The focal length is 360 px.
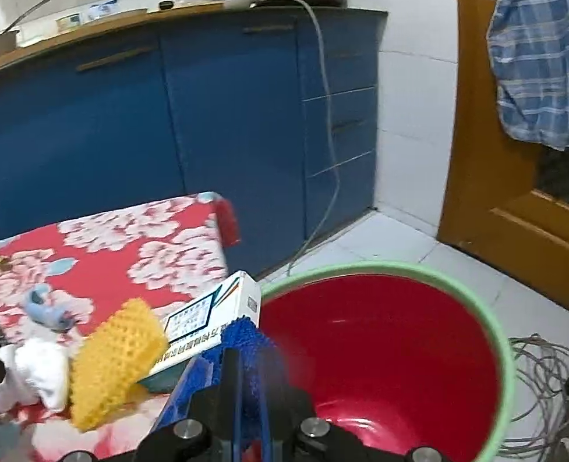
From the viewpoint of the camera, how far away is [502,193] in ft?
3.178

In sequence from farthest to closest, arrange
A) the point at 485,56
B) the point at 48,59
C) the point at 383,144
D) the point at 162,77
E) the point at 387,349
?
the point at 383,144 > the point at 485,56 > the point at 162,77 > the point at 48,59 > the point at 387,349

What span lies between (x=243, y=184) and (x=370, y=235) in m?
0.578

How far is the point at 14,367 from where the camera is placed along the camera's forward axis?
0.172 m

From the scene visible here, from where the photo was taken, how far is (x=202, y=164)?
81.2cm

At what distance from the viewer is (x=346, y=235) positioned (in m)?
1.303

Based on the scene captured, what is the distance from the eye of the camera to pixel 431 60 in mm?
984

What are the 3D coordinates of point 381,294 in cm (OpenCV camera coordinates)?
(9.6, 6.0, 33.6)

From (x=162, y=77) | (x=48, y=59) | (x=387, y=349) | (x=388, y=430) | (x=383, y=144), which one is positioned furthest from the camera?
(x=383, y=144)

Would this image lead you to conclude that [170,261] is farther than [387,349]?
No

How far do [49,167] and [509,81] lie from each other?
112.0 cm

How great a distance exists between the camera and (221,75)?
29.58 inches

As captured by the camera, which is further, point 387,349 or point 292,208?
point 292,208

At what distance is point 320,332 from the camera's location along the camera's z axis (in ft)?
1.202

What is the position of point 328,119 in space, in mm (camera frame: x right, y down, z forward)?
(138, -340, 1051)

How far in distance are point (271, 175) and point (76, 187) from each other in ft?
1.698

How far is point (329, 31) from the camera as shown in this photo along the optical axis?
91.2 centimetres

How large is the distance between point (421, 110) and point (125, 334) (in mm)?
1163

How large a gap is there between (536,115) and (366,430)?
35.25 inches

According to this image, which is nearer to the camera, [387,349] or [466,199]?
[387,349]

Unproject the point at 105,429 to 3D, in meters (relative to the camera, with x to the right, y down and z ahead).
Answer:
(-0.113, 0.125, 0.182)

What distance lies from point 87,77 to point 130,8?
626 mm

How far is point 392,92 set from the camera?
1146 millimetres
